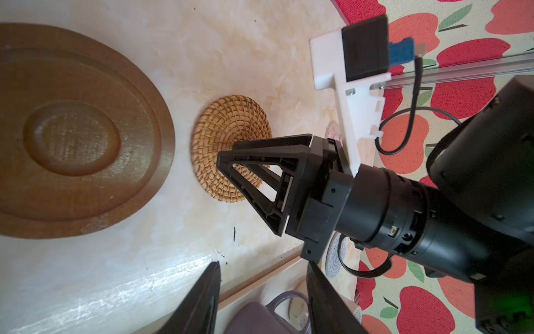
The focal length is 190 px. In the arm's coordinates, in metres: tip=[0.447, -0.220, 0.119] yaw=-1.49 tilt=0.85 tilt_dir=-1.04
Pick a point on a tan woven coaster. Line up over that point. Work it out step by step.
Tan woven coaster: pixel (232, 121)
Spot straight below the gripper: (176, 213)
Error right in the image ≈ 0.058 m
Error up in the image ≈ 0.078 m
Image right, in the arm's axes = (cos(yaw), sin(yaw)) = (cos(-1.49), sin(-1.49)) = (0.081, -0.997)
Image up, in the arm's axes = (-sin(yaw), cos(yaw)) = (0.997, 0.081)
Move = error right * image right + error up * image up = 0.058 * (0.081, -0.997) + 0.078 * (0.997, 0.081) = (0.082, -0.052) m
Target = tip + move = (0.447, -0.220) + (0.082, -0.052) = (0.529, -0.272) m
Distance to move = sqrt(0.082^2 + (-0.052)^2) = 0.097 m
Lined up before the move (within 0.02 m)? 0.097 >= 0.02, so no
